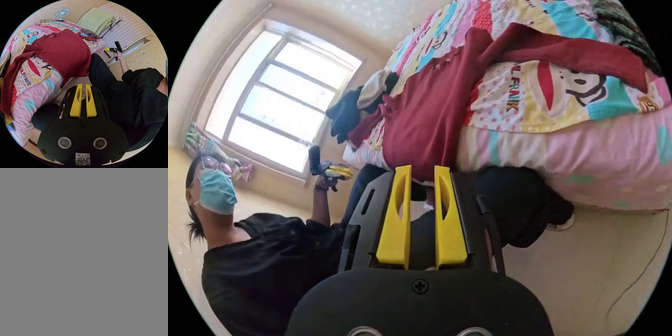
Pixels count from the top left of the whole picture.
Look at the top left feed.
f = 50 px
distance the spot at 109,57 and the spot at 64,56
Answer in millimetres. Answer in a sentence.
A straight line from the spot at 109,57 to the spot at 64,56 would be 3502 mm long.
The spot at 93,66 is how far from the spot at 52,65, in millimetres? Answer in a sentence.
The segment joining the spot at 52,65 and the spot at 93,66 has a length of 417 mm.
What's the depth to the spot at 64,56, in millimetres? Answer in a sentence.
The image puts the spot at 64,56 at a depth of 299 mm.
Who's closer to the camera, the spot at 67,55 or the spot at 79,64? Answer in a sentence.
When the spot at 67,55 and the spot at 79,64 are compared by distance to the camera, the closer is the spot at 67,55.
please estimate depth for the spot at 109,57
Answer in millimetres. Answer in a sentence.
In this image, the depth of the spot at 109,57 is roughly 2784 mm.
